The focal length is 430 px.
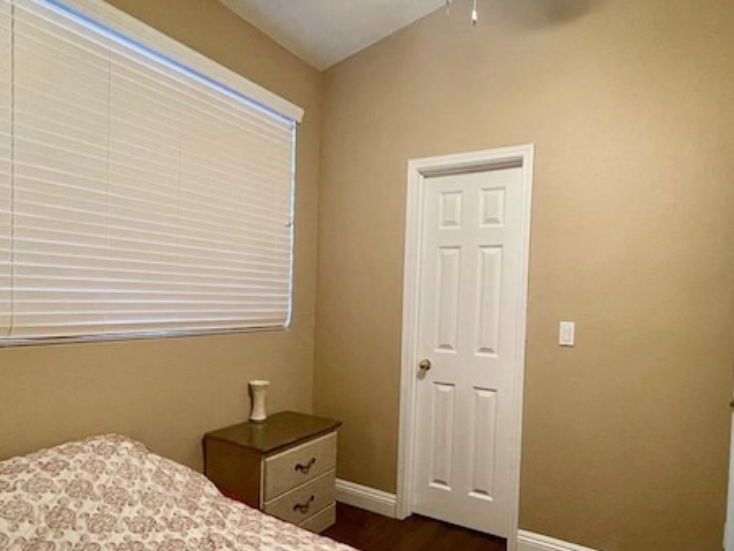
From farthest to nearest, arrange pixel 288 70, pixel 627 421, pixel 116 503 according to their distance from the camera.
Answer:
pixel 288 70 → pixel 627 421 → pixel 116 503

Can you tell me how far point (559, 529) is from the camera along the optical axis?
1.93m

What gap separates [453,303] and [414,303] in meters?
0.23

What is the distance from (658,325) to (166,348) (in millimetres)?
2222

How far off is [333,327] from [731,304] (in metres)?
2.09

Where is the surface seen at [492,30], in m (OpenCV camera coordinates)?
(0.68, -1.28, 2.33)

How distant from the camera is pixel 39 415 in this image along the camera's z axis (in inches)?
64.9

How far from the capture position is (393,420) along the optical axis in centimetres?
253

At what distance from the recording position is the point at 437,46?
250 cm

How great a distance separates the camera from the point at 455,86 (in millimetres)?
2420

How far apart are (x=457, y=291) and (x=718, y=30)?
1.62 m

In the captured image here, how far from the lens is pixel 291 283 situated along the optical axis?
273 cm

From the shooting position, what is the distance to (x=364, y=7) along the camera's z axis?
2.46m

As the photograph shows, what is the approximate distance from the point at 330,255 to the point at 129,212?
1184 millimetres

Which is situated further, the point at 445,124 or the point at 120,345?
the point at 445,124

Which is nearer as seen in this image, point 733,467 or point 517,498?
point 733,467

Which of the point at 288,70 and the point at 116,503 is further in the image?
the point at 288,70

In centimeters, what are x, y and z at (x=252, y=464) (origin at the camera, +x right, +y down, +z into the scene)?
(-51, 87, 198)

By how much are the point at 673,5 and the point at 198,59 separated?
2125 mm

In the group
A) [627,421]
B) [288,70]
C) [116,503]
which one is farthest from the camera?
[288,70]

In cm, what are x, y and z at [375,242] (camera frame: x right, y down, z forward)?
(7, -19, 265)

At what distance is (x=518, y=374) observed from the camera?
2103 millimetres

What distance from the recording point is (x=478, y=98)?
2.34 meters
